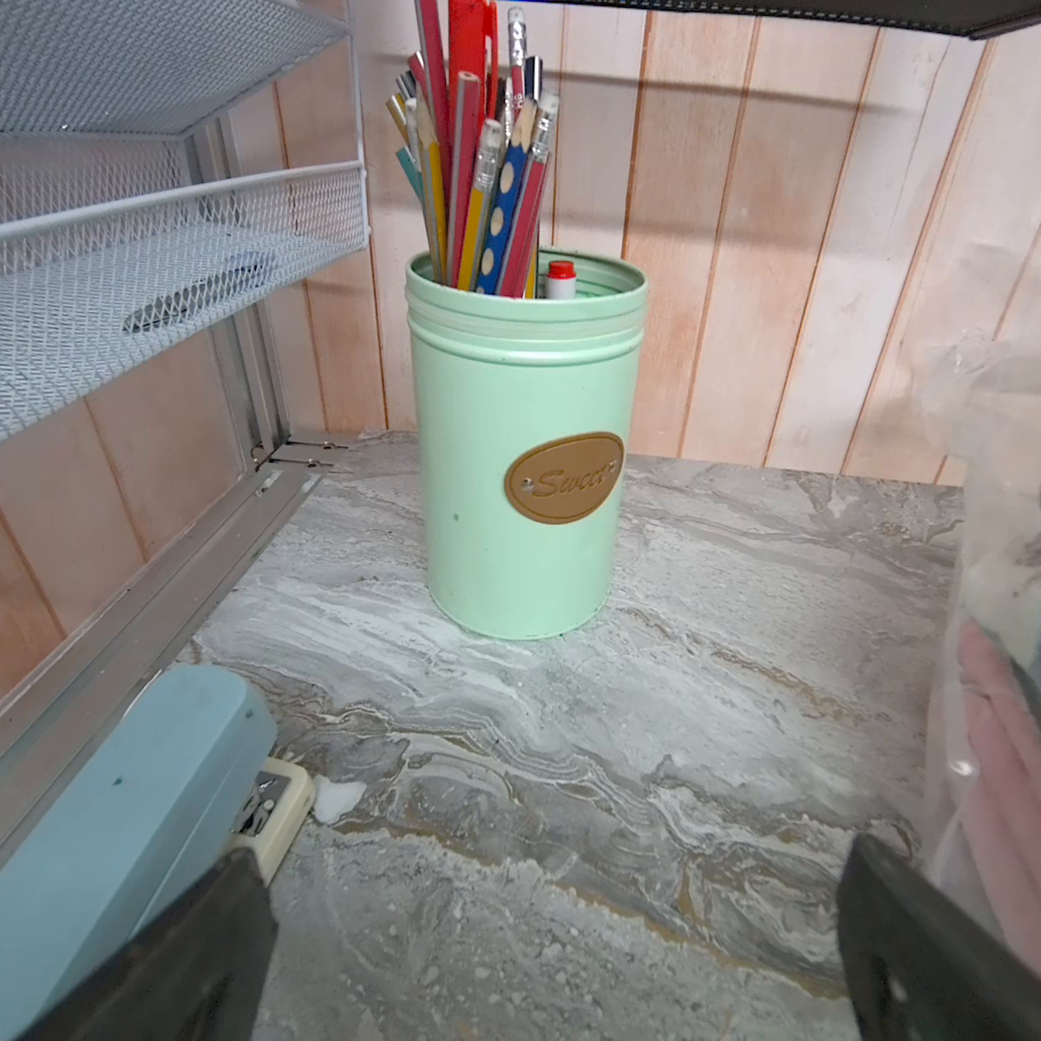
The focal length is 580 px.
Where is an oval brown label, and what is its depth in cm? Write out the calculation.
Pixel: (563, 478)
Edge pixels: (506, 495), (622, 466)
Span in the image = √((622 − 506)² + (495 − 466)²) = 120 px
True span ≈ 5.6 cm
Depth = focal length × true span / span in the image = 580 × 5.6 / 120 = 27.1 cm
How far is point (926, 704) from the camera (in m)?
0.27
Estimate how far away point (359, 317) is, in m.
0.44
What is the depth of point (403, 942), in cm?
18.7
